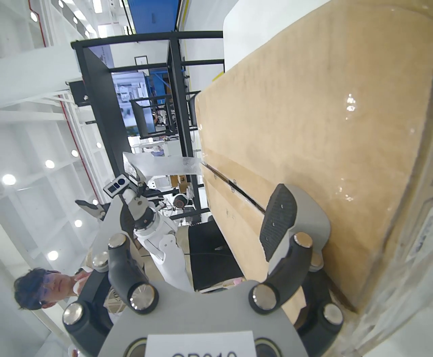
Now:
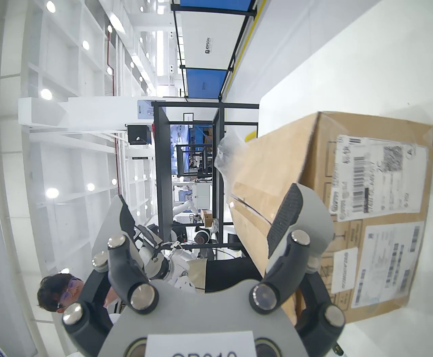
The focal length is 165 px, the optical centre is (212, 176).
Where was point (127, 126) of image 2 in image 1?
[69, 84]
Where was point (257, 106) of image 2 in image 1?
[220, 35]
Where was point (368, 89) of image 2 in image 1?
out of view
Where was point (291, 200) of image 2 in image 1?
on the gripper
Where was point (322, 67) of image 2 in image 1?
out of view
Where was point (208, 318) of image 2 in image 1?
on the gripper
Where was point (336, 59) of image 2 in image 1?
out of view
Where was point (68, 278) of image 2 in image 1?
[42, 272]
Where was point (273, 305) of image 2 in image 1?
on the gripper
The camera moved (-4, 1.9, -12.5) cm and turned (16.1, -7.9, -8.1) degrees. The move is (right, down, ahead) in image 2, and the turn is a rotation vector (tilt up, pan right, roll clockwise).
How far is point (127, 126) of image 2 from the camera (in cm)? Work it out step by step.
Same point in image 1: (69, 84)
Lens distortion: too large to triangulate
Estimated depth ≈ 377.8 cm
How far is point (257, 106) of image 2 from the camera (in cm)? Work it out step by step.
Same point in image 1: (220, 35)
Lens distortion: too large to triangulate
Estimated depth ≈ 89.0 cm
